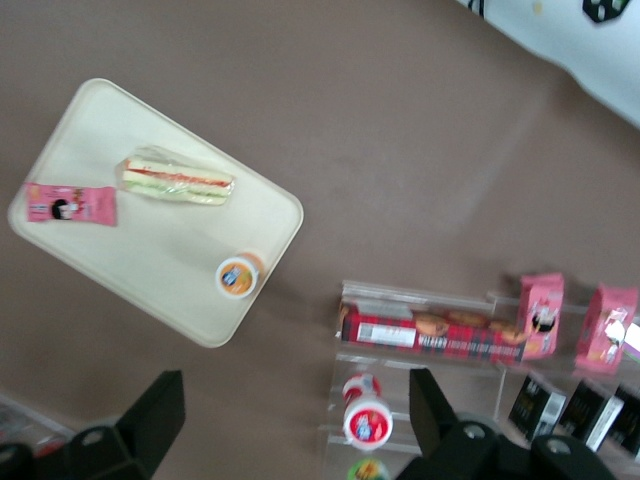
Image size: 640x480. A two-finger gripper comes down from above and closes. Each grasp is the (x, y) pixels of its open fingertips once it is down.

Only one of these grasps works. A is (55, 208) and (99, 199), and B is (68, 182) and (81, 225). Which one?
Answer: B

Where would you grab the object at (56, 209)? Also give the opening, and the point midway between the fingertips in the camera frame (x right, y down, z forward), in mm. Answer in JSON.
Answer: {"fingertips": [[77, 181], [77, 226]], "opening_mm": 67, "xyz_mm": [-369, -55, 572]}

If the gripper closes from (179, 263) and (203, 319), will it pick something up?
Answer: No

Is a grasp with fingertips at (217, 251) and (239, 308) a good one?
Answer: Yes

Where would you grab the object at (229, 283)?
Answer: [[224, 253], [257, 296]]

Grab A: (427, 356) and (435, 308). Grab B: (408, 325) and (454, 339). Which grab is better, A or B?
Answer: A

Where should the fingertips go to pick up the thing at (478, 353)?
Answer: [[424, 300], [435, 363]]

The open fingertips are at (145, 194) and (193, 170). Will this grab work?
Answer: No

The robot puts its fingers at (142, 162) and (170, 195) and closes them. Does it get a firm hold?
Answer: No

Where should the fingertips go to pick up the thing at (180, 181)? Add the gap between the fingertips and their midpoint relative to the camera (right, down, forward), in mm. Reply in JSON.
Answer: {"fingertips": [[157, 210], [169, 150]], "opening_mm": 88, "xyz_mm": [-232, -86, 551]}

